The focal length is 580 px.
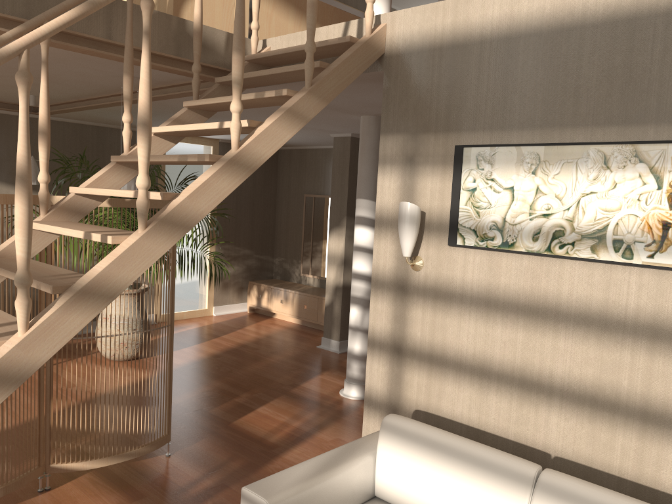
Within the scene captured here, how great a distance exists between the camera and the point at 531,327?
2607 mm

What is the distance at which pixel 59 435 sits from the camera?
396cm

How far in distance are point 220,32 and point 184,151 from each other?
4062 millimetres

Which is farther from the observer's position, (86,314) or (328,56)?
(328,56)

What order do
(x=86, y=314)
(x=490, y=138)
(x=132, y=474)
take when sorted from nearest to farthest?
(x=86, y=314) < (x=490, y=138) < (x=132, y=474)

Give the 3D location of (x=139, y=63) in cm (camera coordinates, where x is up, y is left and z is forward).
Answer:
(106, 110, 326)

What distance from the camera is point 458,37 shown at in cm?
281

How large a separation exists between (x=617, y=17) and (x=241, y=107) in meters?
1.56

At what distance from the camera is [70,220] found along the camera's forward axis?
9.49 ft

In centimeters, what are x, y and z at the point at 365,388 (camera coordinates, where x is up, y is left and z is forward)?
(-77, -17, 327)

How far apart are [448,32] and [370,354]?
1.73 metres

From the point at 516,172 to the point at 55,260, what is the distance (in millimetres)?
5089

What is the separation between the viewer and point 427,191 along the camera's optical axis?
2.95 meters

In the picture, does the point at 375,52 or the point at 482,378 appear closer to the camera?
the point at 482,378

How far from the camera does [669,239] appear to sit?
221cm

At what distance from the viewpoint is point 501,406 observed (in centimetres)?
272

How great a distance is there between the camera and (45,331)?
1946mm

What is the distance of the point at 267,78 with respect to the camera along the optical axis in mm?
3210

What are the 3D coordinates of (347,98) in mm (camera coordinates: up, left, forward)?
(1065, -80, 4029)

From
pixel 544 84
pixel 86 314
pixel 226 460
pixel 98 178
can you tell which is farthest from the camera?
pixel 226 460

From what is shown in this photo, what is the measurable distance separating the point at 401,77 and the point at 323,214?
5.04 meters

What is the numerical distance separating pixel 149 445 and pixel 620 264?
2.82 meters
